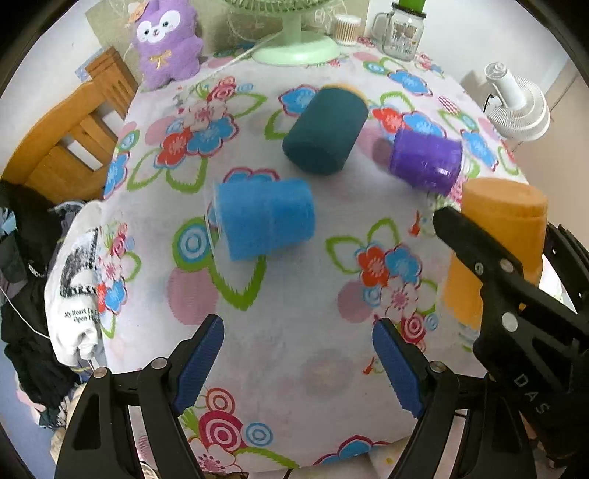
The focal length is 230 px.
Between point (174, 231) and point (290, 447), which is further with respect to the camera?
point (174, 231)

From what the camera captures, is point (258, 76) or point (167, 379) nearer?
point (167, 379)

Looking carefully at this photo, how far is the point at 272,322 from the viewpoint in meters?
0.196

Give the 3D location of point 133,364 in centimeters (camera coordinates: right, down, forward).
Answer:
(-18.1, 12.0, 18.2)

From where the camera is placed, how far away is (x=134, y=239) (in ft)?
0.716

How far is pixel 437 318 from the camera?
0.627 ft

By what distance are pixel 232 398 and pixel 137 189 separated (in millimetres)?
274

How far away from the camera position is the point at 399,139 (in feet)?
0.611

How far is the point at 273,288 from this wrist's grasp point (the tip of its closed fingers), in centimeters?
7.6

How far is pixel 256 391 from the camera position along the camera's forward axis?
179 mm

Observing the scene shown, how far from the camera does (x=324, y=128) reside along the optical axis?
18.6 centimetres

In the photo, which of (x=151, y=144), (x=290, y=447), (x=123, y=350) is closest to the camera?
(x=290, y=447)

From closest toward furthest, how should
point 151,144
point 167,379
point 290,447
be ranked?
1. point 167,379
2. point 290,447
3. point 151,144

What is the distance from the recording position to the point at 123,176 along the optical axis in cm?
24.4

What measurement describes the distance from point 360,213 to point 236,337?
0.555 ft

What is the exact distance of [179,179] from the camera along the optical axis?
0.776ft

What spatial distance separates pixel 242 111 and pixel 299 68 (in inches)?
5.90

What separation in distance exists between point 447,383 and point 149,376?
0.106 meters

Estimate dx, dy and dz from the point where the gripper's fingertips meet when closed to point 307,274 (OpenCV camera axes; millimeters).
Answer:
(11, -19, 75)

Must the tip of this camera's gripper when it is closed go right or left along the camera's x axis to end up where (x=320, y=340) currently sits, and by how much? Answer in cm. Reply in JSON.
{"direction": "right", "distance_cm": 2.2}

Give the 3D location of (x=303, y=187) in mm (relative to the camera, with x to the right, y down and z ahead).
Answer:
(6, -54, 171)

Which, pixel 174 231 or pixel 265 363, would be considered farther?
pixel 174 231

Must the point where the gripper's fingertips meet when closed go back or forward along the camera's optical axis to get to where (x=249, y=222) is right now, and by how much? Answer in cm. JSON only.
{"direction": "forward", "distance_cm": 2.4}

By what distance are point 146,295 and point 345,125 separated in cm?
27.1

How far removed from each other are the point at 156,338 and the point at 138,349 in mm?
31

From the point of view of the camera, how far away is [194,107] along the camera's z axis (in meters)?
0.271

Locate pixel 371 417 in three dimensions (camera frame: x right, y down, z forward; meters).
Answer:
(0.073, 0.155, 0.169)
